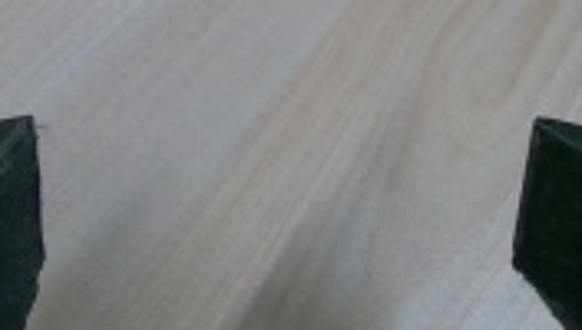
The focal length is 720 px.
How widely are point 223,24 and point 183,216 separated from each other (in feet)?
0.14

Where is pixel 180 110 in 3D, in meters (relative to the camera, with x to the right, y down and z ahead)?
(-0.022, -0.011, 0.136)

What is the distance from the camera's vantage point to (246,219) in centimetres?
13.1

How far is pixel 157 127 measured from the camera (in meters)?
0.13

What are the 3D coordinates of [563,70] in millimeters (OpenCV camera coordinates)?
(61, -22, 167)

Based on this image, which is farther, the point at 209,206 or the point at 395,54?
the point at 395,54

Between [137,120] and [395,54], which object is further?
[395,54]

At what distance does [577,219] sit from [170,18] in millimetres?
87

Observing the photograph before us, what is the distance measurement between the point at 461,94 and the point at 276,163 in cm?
4.6

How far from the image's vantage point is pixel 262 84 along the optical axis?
14.4 cm

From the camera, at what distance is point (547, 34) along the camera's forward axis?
0.17 metres

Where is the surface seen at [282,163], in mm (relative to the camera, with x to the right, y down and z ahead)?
(-2, 0, 138)

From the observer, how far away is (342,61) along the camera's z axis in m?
0.15

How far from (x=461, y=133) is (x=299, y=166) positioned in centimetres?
3.7

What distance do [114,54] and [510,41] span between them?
89mm

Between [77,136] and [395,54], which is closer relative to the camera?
[77,136]

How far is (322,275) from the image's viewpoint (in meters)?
0.13

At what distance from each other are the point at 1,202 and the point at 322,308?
0.211ft

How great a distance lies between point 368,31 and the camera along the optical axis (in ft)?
0.52

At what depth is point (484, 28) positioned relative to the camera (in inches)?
6.54

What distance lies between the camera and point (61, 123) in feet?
0.42
